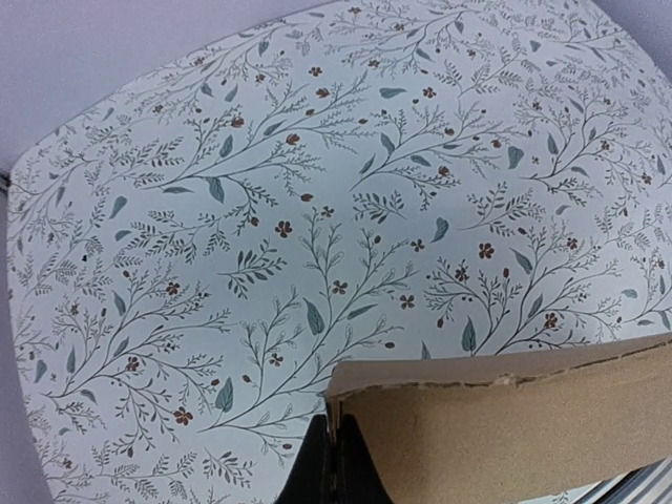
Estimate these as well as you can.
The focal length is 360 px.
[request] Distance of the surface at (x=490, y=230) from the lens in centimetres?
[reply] Estimated at 33.1 centimeters.
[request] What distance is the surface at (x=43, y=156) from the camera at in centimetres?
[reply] 41.3 centimeters or so.
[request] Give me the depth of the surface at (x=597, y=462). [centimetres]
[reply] 10.7 centimeters.
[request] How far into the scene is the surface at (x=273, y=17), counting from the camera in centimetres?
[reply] About 45.2 centimeters from the camera.
